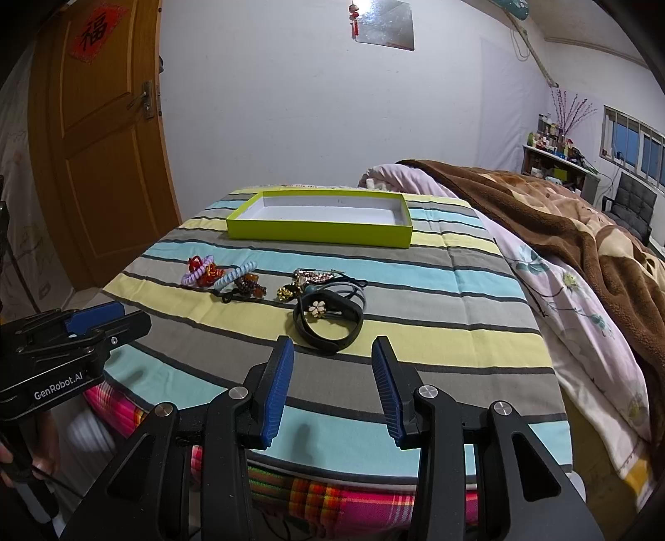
What is the range offset of the surface at (286, 145) behind the black wristband at (328, 323)? I need it in centimeters. A rough figure will do. Just the number.
104

Need the closer of the surface at (378, 157) and the surface at (175, 185) to the camera.
surface at (175, 185)

Which is at a greater distance from the camera, the surface at (330, 370) or the surface at (288, 168)?
surface at (288, 168)

